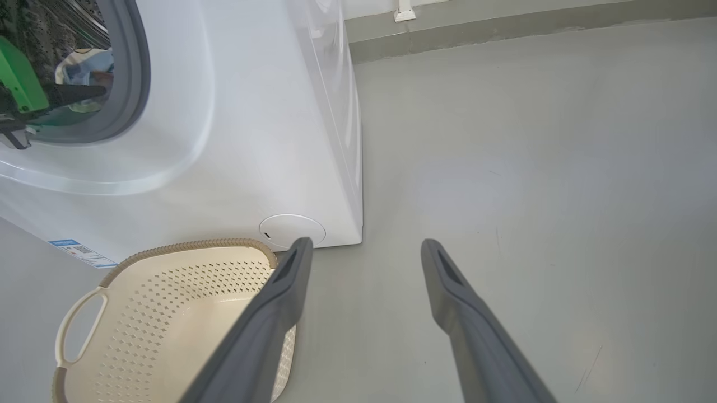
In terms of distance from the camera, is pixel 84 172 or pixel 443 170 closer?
pixel 84 172

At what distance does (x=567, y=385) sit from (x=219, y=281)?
493mm

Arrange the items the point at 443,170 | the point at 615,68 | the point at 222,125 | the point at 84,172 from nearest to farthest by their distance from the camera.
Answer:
the point at 222,125
the point at 84,172
the point at 443,170
the point at 615,68

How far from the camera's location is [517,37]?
32.46 inches

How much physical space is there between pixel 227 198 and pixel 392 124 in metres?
0.431

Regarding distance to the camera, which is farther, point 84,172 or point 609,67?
point 609,67

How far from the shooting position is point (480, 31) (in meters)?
0.812

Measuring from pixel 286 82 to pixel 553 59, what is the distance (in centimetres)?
80.1

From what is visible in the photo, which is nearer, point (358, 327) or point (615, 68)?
point (358, 327)

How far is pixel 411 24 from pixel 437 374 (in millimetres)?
922

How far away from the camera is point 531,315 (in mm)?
360

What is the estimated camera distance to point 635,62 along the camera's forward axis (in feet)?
2.127

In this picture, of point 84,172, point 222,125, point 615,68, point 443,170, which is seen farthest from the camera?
point 615,68

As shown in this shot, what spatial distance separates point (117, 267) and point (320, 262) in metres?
0.290

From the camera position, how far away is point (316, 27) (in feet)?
0.882

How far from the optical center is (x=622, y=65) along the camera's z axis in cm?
64.9

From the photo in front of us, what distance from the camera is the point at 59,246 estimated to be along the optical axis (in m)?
0.467

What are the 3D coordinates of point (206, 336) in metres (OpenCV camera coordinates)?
(-0.239, 0.213, 0.431)

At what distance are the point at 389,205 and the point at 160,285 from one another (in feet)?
1.306

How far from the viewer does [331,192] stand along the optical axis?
14.19 inches

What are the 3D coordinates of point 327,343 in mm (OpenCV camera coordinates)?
(-42, 200, 387)

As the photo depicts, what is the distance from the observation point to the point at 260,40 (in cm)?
21.8

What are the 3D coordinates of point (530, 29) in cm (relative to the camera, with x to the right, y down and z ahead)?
(52.4, -52.3, 80.5)
